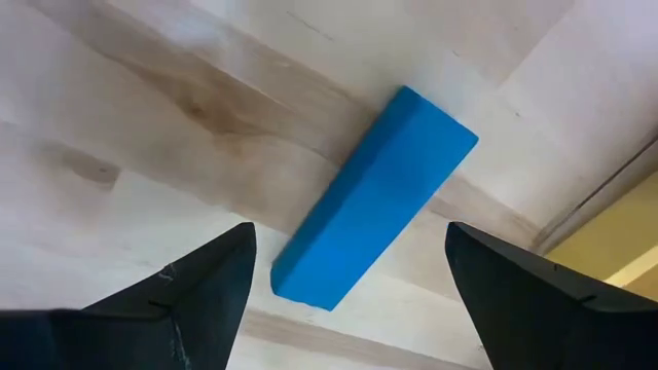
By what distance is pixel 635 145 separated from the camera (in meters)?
0.146

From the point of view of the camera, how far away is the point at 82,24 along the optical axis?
8.7 centimetres

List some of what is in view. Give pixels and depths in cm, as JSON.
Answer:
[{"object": "blue block", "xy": [372, 197], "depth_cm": 11.8}, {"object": "tabletop", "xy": [154, 122], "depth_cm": 10.3}]

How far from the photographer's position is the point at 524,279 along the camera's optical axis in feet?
0.237

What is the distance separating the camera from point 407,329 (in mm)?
187

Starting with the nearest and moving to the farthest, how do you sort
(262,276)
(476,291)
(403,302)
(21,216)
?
(476,291)
(21,216)
(262,276)
(403,302)

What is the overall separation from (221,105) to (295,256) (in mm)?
62

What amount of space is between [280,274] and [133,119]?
77 millimetres

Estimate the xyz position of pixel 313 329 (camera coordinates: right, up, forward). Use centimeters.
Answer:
(-0.8, -7.5, 17.1)

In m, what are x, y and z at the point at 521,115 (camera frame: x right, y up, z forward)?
(0.074, 0.026, 0.127)

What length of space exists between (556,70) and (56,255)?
195mm

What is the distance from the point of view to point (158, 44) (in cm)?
9.3

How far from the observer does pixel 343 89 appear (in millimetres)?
109

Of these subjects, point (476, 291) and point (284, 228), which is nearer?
point (476, 291)

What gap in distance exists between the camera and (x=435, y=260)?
0.529ft

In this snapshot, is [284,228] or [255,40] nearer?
[255,40]

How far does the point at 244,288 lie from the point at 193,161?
46mm

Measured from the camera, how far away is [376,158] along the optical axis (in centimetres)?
11.1
